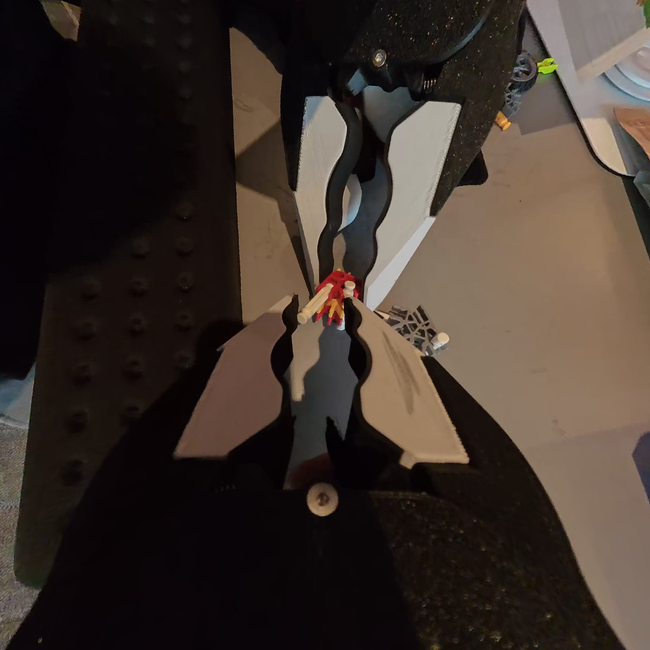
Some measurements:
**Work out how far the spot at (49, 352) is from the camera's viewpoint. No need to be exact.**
13 centimeters

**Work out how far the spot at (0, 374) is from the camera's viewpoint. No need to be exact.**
22 centimeters

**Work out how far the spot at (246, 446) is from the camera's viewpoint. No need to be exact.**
6 centimeters

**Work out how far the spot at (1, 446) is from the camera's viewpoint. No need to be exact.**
75 centimeters

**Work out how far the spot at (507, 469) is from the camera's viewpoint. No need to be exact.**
6 centimeters

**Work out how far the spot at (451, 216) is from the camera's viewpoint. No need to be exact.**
20 centimeters

